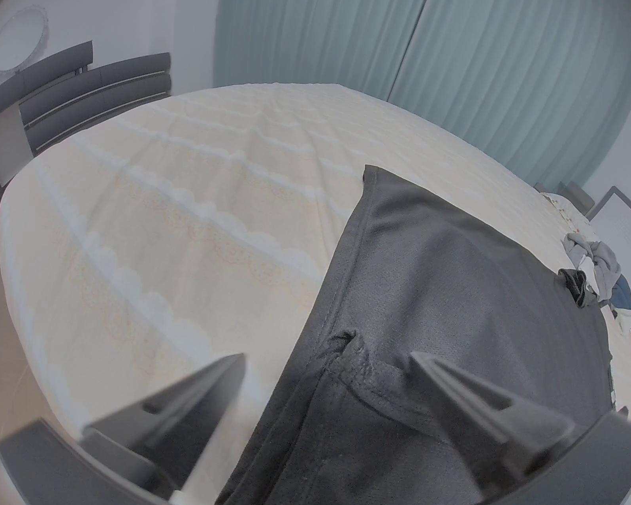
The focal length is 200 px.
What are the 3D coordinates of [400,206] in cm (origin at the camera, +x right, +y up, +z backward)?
(8.5, 4.7, -19.4)

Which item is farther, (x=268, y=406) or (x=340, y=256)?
(x=340, y=256)

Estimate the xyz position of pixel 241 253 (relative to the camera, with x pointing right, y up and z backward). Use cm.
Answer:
(-4.8, -0.1, -12.9)

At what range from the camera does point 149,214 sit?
131 millimetres

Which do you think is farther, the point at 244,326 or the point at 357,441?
the point at 244,326

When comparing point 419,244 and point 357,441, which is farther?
point 419,244

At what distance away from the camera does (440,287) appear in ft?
0.442

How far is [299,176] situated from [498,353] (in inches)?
9.18

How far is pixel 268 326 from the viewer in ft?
0.340

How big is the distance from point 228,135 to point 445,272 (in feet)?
0.964

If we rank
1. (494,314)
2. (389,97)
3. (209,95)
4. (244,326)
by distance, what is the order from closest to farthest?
(244,326)
(494,314)
(209,95)
(389,97)

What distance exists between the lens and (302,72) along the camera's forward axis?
125.8 centimetres

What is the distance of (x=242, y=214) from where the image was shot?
0.496 feet

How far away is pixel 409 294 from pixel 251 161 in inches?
7.76

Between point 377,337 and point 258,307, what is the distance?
67 millimetres

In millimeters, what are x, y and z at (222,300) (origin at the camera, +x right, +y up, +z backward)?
(-52, -26, -107)

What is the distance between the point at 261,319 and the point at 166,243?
0.083m

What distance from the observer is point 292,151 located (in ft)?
0.782

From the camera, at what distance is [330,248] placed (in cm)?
14.8

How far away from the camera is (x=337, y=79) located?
120.4cm

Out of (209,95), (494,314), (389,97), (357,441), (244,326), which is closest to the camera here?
(357,441)

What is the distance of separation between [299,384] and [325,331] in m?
0.030

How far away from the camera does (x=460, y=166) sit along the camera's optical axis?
16.30 inches
